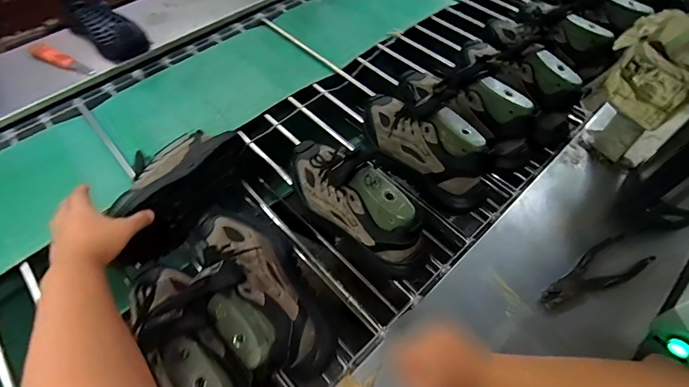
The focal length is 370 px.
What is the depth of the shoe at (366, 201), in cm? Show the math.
Opposite edges: (293, 150), (424, 256)
Actual size parallel to the image plane ≈ 26.1 cm
Size in pixels = √((424 - 293)² + (256 - 150)²) = 169 px
Depth = focal length × actual size / size in pixels = 370 × 26.1 / 169 = 57.1 cm
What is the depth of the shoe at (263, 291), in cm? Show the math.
Opposite edges: (213, 212), (324, 370)
Actual size parallel to the image plane ≈ 25.9 cm
Size in pixels = √((324 - 213)² + (370 - 212)²) = 193 px
Depth = focal length × actual size / size in pixels = 370 × 25.9 / 193 = 49.7 cm
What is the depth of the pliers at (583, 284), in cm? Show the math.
Opposite edges: (545, 309), (653, 255)
Actual size parallel to the image plane ≈ 17.7 cm
Size in pixels = √((653 - 545)² + (309 - 255)²) = 121 px
Depth = focal length × actual size / size in pixels = 370 × 17.7 / 121 = 54.1 cm
